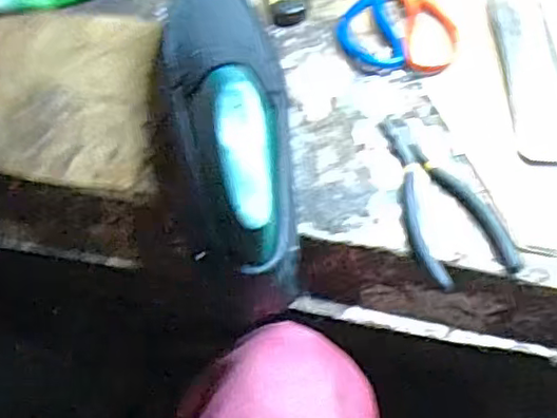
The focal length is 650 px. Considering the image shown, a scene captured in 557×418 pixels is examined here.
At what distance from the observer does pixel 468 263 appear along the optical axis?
1.505 feet

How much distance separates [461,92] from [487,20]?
0.090 m

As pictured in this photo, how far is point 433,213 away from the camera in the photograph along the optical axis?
0.476 metres

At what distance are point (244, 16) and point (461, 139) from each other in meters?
0.197

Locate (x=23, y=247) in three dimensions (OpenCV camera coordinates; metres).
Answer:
(-0.202, 0.031, 0.511)

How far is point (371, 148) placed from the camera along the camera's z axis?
50.8 centimetres

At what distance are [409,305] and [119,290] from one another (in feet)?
1.794

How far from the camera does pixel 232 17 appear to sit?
497 mm

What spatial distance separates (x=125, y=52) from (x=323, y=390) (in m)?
0.312

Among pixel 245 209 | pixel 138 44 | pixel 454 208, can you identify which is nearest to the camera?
pixel 245 209

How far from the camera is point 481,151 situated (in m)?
0.509

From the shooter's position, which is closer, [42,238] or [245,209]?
[245,209]

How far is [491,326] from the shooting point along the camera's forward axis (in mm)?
486

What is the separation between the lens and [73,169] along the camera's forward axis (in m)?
0.475

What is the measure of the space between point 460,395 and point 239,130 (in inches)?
18.40

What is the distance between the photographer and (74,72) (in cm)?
52.6

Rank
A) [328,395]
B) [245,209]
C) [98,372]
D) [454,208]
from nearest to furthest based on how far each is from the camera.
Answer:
[245,209], [328,395], [454,208], [98,372]

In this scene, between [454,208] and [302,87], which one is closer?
[454,208]

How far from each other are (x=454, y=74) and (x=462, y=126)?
0.182ft

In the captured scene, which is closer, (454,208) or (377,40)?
(454,208)

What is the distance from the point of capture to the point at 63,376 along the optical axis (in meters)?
0.859

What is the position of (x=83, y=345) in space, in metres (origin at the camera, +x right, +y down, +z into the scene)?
(-0.265, 0.186, 0.881)

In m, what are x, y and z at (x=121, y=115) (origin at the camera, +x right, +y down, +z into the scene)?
(-0.123, -0.073, 0.505)
